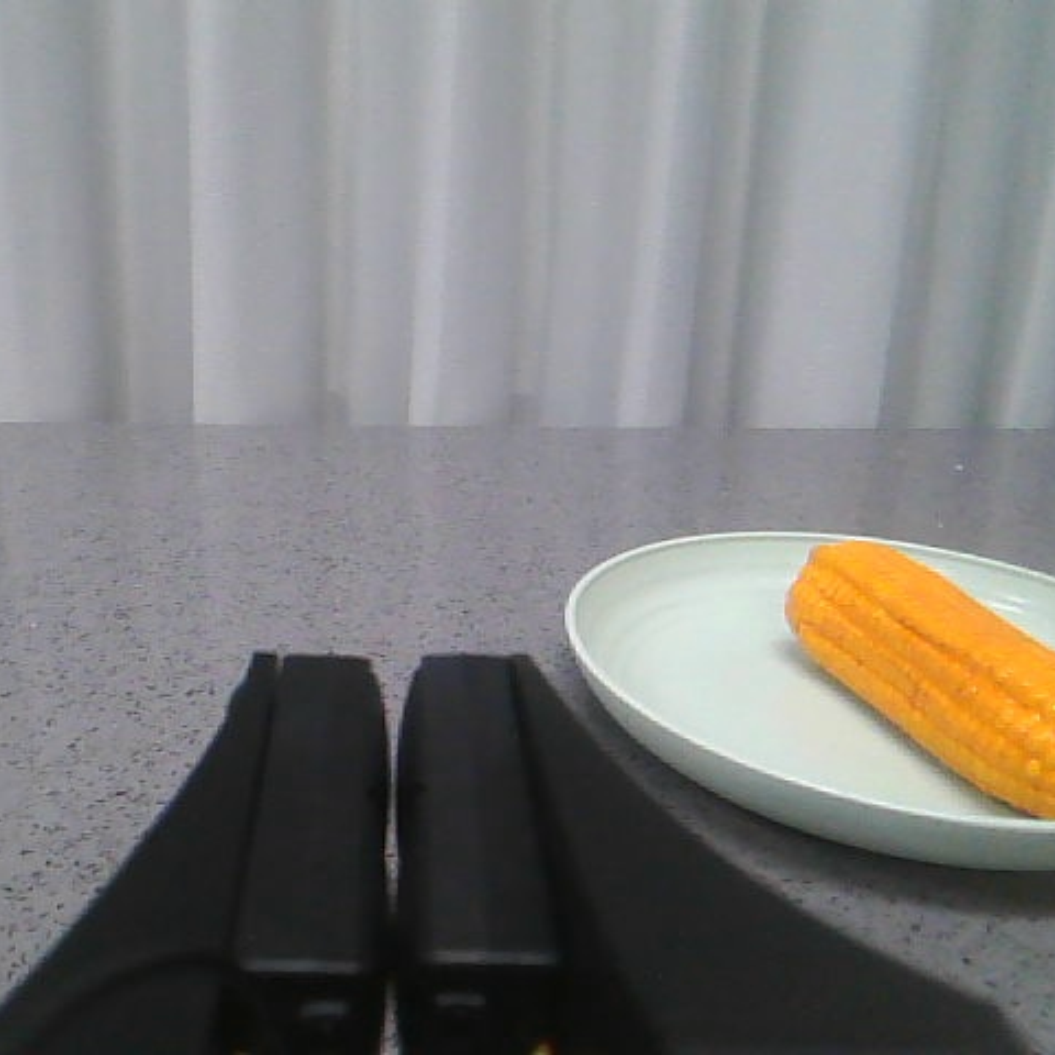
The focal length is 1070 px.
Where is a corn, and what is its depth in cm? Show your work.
Position in the image: (981, 693)
Edges: (919, 741), (1000, 618)
Size in pixels = sqrt((1000 - 919)^2 + (741 - 618)^2) = 147 px
Physical size ≈ 4.3 cm
Distance = focal length * physical size / size in pixels = 1070 * 4.3 / 147 = 31.3 cm
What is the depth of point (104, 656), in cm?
38.8
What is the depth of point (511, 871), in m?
0.08
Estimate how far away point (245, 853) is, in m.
0.08
